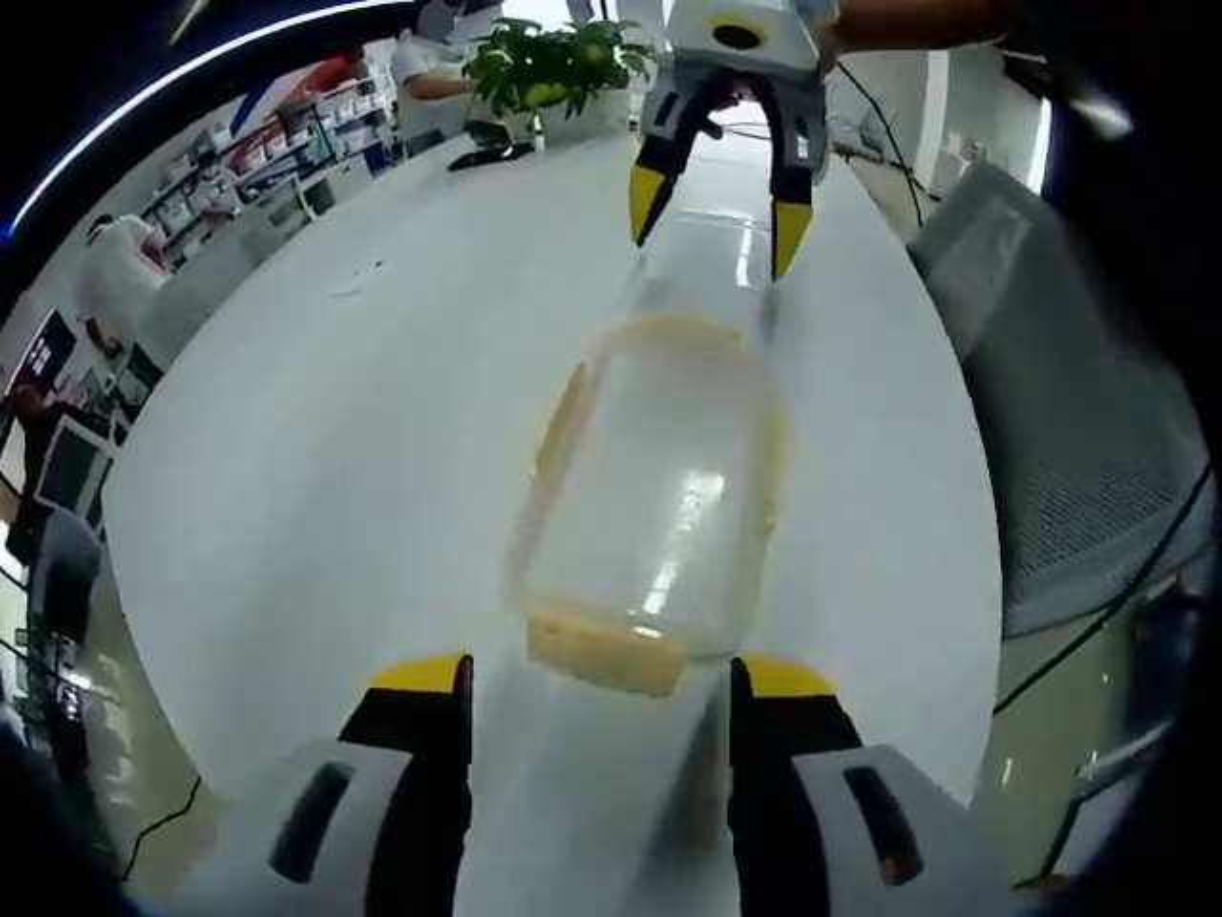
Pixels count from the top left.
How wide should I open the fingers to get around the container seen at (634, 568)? 4.6 in.
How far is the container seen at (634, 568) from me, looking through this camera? 6.7 in.
